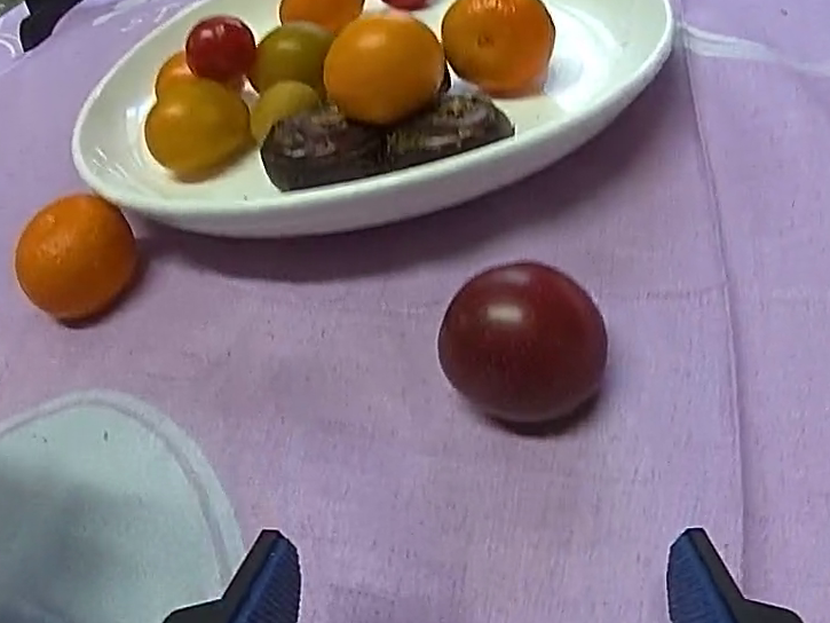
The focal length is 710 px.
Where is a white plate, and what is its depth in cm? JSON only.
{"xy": [611, 13], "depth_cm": 28.4}
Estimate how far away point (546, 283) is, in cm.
16.1
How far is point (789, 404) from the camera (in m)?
0.167
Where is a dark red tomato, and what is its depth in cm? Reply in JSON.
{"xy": [218, 49], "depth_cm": 23.9}
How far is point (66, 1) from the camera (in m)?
0.487
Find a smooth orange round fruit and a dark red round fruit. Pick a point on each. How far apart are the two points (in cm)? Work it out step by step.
Smooth orange round fruit: pixel (78, 251), depth: about 20.5 cm
Dark red round fruit: pixel (523, 344), depth: about 15.6 cm
Difference across the image: about 14.8 cm
Depth difference = 20.5 - 15.6 = 4.9 cm
Distance = sqrt(difference across the image^2 + depth difference^2) = sqrt(14.8^2 + 4.9^2) = 15.6 cm
